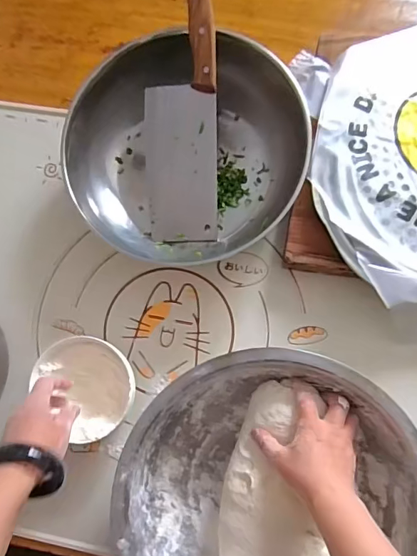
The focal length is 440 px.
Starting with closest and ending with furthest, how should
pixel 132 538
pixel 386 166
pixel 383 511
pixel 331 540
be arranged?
1. pixel 331 540
2. pixel 132 538
3. pixel 383 511
4. pixel 386 166

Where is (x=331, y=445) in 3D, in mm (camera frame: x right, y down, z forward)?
(130, 178, 442)

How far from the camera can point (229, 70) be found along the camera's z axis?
635 mm

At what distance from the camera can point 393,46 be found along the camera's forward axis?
600 mm

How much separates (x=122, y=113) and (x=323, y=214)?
31.4cm

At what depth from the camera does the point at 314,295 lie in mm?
620

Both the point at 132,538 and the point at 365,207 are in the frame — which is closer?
the point at 132,538

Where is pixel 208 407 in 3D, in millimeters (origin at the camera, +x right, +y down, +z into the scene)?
(0, 168, 547)

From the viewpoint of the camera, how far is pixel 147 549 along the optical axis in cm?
46.7

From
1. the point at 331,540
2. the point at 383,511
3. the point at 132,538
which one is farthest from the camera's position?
the point at 383,511

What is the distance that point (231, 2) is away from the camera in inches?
27.57

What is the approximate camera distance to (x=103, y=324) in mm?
598

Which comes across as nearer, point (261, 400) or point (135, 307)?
point (261, 400)

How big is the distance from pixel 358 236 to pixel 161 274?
259 millimetres

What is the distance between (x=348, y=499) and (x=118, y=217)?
448 mm

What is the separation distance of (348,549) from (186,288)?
0.364m

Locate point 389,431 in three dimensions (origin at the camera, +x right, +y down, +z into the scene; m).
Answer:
(0.201, 0.171, 0.467)

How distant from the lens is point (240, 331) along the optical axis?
582 millimetres

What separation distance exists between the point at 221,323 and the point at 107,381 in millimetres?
168

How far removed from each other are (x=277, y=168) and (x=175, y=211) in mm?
147

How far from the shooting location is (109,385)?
1.812 feet

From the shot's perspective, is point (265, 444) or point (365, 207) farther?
point (365, 207)

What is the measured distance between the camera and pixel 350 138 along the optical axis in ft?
1.864
